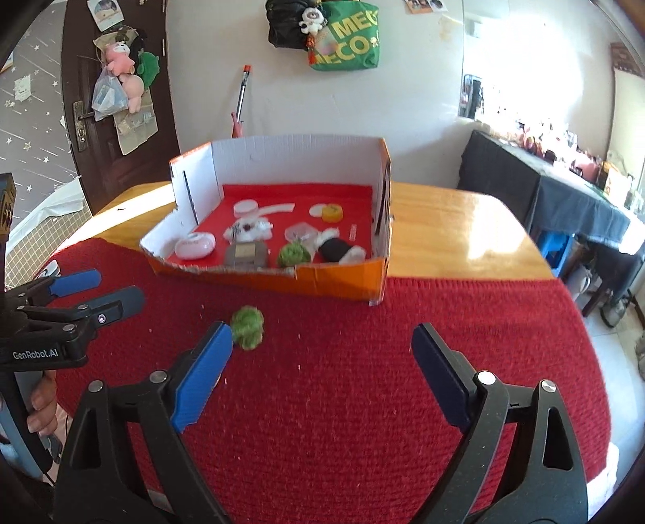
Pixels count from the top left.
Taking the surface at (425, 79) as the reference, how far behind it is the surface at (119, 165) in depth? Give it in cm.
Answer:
15.4 centimetres
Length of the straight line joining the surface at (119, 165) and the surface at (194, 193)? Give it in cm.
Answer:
140.3 centimetres
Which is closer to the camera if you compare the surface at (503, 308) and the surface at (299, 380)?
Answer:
the surface at (299, 380)
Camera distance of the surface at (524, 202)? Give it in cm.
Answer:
60.6 centimetres
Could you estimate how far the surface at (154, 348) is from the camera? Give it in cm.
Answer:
19.5 centimetres
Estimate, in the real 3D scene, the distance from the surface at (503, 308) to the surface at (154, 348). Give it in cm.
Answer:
37.9 centimetres
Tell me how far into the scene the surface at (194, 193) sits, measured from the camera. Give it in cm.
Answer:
33.1 centimetres
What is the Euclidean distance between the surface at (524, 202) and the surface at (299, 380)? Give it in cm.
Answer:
87.1 centimetres
